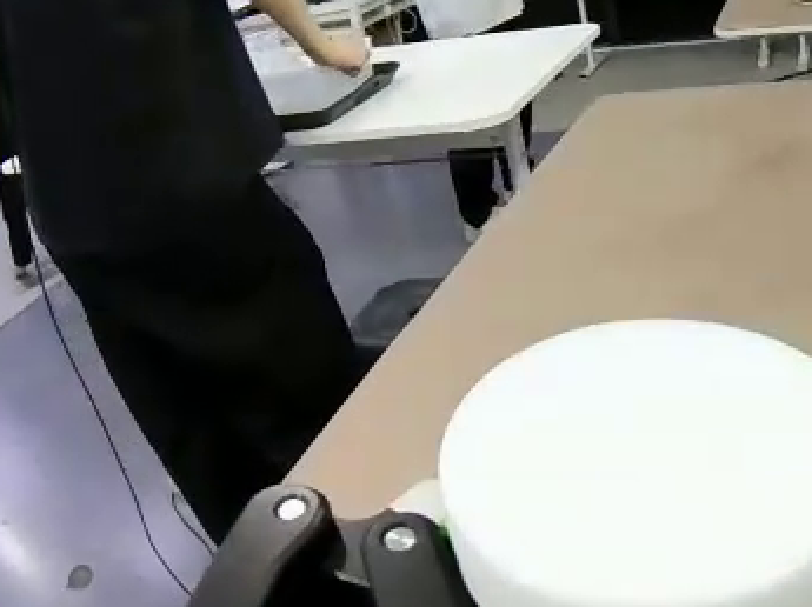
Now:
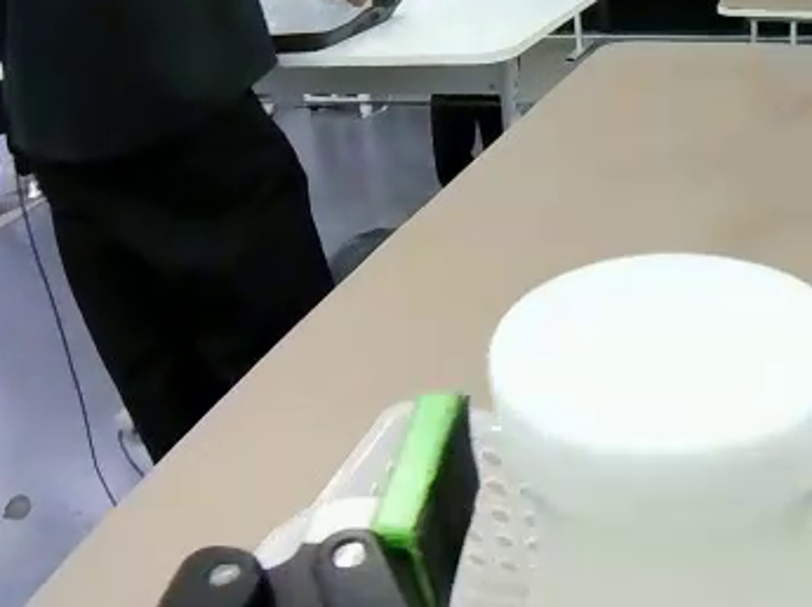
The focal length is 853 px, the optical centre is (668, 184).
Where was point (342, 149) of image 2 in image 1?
[365, 187]
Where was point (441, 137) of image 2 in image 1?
[459, 173]
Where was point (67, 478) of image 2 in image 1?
[125, 543]
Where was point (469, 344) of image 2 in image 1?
hidden
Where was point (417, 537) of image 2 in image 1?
on the gripper
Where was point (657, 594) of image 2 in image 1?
out of view
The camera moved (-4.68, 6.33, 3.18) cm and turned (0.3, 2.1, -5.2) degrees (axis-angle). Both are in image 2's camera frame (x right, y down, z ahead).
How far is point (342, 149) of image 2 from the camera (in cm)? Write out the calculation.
In image 1: (365, 187)
Lens distortion: too large to triangulate
Depth by eye ≈ 329.4 cm
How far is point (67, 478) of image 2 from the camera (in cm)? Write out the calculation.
In image 1: (125, 543)
Lens distortion: too large to triangulate
Depth by eye ≈ 141.0 cm
